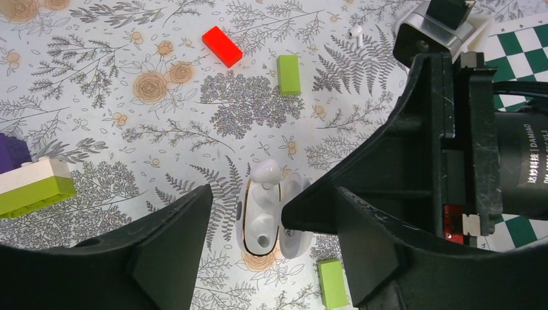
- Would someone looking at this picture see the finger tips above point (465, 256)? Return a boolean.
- True.
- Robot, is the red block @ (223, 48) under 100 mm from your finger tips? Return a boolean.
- False
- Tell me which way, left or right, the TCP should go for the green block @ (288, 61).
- Right.
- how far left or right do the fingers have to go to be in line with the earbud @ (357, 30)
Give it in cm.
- Right 11.5 cm.
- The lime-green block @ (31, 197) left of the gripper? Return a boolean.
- True
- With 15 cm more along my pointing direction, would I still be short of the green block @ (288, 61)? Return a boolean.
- True
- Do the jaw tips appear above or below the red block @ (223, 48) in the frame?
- Below.
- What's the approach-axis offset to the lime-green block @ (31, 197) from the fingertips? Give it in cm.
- 6.2 cm.
